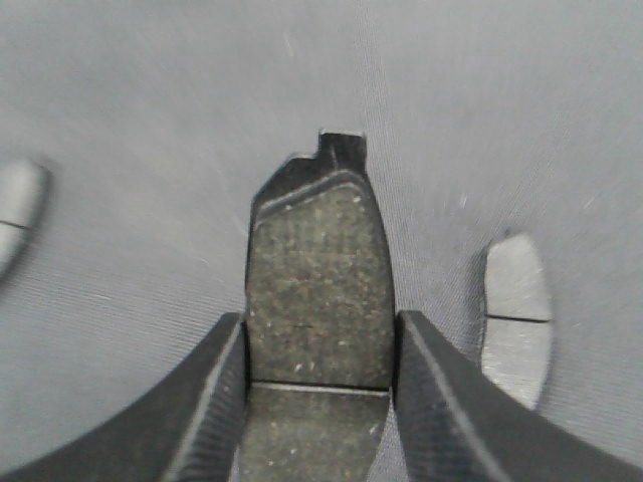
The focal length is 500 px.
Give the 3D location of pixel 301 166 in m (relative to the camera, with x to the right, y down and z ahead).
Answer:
(-0.004, -0.013, 0.113)

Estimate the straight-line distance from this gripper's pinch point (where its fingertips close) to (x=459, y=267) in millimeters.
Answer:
194

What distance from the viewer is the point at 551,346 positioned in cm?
26.8

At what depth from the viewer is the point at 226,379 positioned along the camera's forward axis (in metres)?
0.09

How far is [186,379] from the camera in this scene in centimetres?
8.6

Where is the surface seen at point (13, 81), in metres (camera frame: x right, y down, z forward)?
(-0.247, -0.115, 0.402)

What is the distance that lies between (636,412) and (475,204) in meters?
0.14

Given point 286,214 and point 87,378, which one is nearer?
point 286,214

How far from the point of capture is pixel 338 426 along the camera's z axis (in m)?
0.12

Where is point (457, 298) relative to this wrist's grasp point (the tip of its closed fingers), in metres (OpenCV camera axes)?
(0.079, 0.013, 0.169)

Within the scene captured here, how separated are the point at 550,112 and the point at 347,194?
260mm

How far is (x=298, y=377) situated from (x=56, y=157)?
327 mm

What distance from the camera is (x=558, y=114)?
0.32m

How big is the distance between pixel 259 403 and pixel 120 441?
0.05 m

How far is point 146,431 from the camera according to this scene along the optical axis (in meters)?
0.07

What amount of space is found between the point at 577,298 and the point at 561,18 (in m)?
0.20

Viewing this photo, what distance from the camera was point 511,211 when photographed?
302mm

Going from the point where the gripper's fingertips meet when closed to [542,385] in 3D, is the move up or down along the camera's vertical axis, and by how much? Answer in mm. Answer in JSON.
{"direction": "down", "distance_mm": 56}

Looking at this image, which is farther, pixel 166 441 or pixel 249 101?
pixel 249 101

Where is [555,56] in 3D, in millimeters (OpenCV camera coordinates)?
(156, -112, 334)

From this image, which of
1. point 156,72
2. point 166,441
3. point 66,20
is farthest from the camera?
point 66,20

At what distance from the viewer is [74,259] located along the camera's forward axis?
0.34m

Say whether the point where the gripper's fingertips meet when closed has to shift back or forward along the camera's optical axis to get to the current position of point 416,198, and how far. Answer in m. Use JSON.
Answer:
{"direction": "forward", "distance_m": 0.194}

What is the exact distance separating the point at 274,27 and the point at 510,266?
0.24 metres

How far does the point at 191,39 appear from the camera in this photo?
388 millimetres

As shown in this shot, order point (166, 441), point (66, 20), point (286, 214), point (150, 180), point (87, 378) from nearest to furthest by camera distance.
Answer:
point (166, 441), point (286, 214), point (87, 378), point (150, 180), point (66, 20)

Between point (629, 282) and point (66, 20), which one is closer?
point (629, 282)
